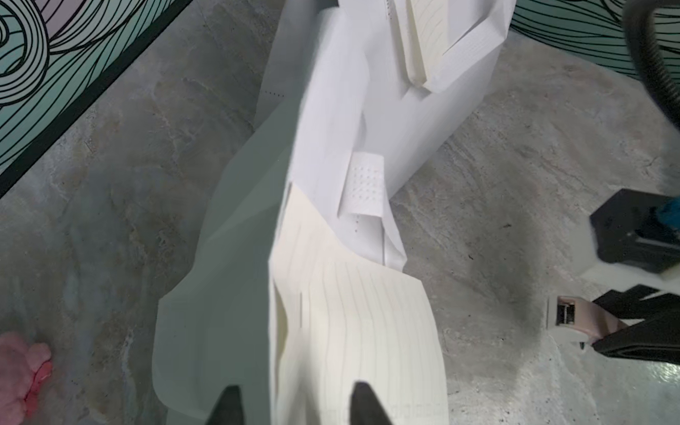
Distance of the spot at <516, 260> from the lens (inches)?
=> 15.1 inches
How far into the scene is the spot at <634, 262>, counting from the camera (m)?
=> 0.206 meters
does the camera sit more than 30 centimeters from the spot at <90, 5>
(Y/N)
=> Y
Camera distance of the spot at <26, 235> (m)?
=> 0.310 meters
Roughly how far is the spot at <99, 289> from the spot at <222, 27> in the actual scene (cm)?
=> 35.2 centimeters
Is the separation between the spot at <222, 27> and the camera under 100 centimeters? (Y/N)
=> Y
